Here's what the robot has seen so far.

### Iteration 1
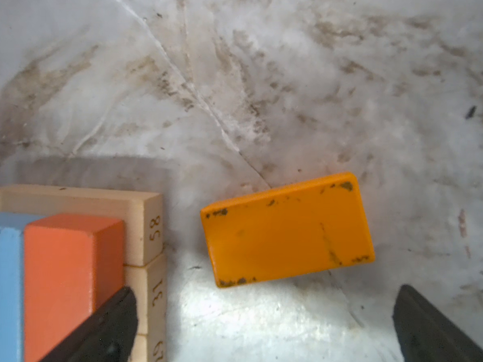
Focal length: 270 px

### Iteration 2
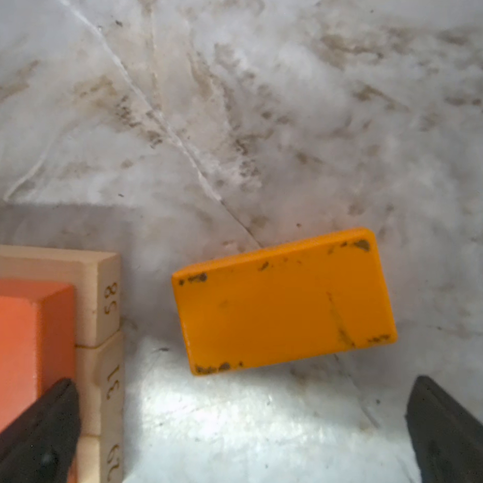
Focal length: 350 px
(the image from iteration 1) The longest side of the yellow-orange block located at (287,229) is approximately 2 inches.
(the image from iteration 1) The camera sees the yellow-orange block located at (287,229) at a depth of 4 inches.
